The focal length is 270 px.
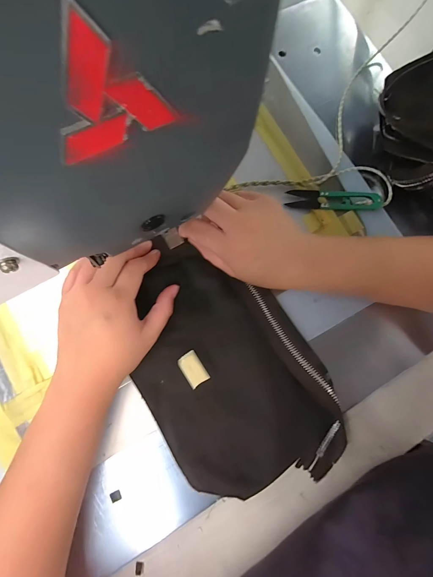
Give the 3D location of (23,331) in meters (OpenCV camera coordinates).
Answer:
(-0.187, 0.042, 0.260)

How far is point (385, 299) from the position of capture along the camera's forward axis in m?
0.27

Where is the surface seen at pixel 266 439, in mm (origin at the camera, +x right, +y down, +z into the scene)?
(44, 131, 234)

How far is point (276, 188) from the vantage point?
0.30 metres

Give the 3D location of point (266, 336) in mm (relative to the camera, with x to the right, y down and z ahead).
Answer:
(50, 48, 267)

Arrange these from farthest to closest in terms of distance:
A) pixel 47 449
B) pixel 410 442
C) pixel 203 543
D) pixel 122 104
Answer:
pixel 410 442
pixel 203 543
pixel 47 449
pixel 122 104

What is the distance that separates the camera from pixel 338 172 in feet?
1.03

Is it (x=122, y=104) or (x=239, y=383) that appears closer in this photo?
(x=122, y=104)

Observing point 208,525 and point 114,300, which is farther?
point 208,525

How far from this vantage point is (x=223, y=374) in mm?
257

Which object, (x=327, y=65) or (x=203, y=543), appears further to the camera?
(x=327, y=65)

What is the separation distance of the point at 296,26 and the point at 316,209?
0.25 meters

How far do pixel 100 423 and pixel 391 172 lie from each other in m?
0.39

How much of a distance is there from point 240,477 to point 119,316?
0.17m

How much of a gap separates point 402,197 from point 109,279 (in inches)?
13.69

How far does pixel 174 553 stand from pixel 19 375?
0.697 ft

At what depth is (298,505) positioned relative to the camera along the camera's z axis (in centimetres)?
25.6

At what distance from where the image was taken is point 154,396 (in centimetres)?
25.2

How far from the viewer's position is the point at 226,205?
22.9cm

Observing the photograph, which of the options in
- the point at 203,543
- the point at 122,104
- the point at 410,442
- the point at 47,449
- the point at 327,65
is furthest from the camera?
the point at 327,65

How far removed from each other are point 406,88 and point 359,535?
44.2cm

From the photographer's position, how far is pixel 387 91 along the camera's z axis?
0.984 feet

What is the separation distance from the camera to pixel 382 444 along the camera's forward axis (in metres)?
0.28
